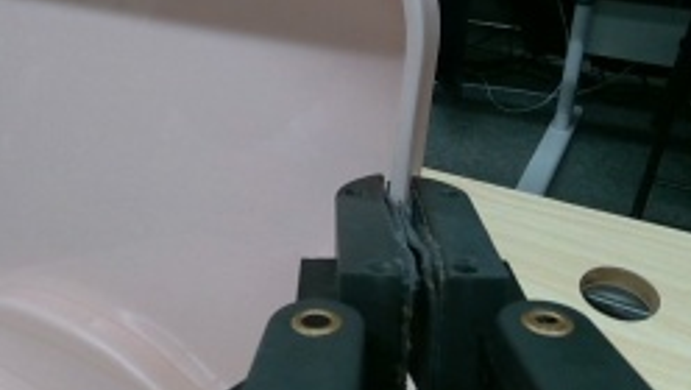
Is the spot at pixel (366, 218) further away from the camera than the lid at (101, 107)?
no
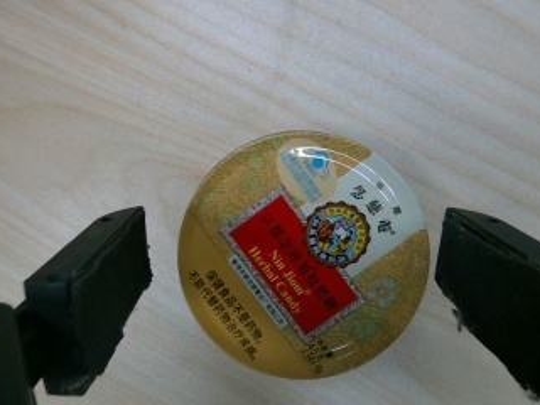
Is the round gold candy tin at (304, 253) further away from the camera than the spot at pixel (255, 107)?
no
